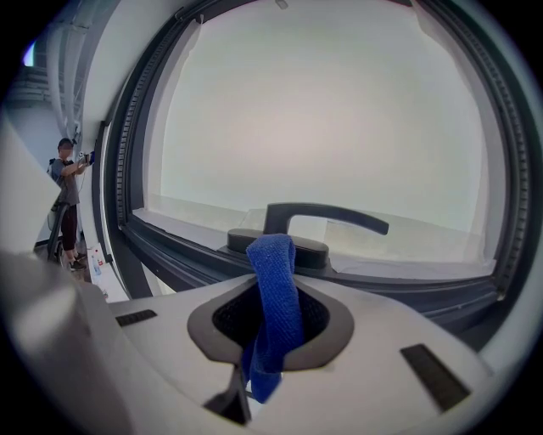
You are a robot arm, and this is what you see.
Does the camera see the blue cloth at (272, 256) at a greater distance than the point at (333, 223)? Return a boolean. False
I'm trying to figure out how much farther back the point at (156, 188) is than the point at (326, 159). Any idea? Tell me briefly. by 113 mm
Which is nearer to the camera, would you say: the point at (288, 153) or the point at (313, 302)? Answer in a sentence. The point at (313, 302) is the nearer one.
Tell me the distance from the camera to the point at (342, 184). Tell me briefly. Approximately 134 mm.
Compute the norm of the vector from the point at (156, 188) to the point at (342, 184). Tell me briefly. Looks like 386 mm.
